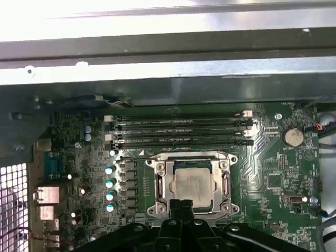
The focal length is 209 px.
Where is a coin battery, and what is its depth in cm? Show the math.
Location: (292, 137)
Edge pixels: (283, 137), (304, 137)
Span in the image = 304 - 283 = 21 px
True span ~ 2.3 cm
Distance = focal length * true span / span in the image = 209 * 2.3 / 21 = 22.9 cm
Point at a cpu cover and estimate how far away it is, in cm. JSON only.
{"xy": [160, 184], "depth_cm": 23.0}
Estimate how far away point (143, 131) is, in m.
0.235
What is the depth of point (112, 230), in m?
0.235
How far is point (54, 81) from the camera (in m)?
0.089
